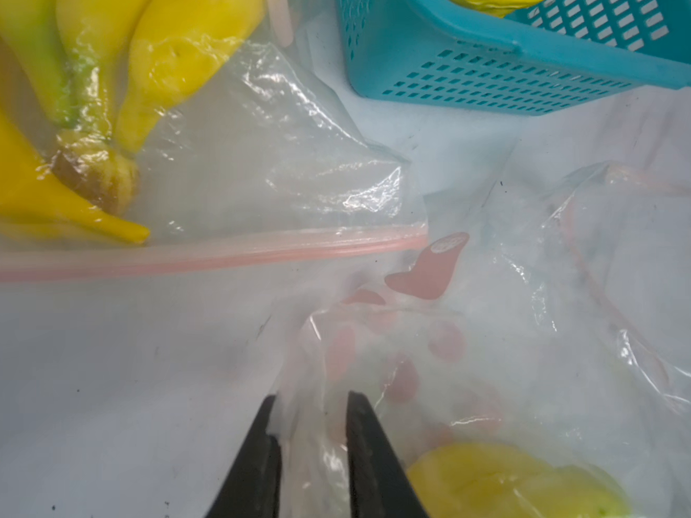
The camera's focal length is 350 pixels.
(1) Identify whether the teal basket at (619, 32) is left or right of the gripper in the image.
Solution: Right
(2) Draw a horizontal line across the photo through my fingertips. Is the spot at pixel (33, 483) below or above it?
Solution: Below
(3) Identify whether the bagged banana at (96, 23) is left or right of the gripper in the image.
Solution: Left
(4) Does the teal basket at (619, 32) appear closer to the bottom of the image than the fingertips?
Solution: No
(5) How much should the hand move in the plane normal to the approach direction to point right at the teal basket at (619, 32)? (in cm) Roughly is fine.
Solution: 24 centimeters right; 8 centimeters up
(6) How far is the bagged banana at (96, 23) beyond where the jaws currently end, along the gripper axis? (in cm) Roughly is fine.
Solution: 7 centimeters
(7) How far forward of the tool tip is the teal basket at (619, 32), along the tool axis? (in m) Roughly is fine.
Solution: 0.24 meters
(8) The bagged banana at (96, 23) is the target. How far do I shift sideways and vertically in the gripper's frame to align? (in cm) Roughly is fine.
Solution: 7 centimeters left; 9 centimeters up
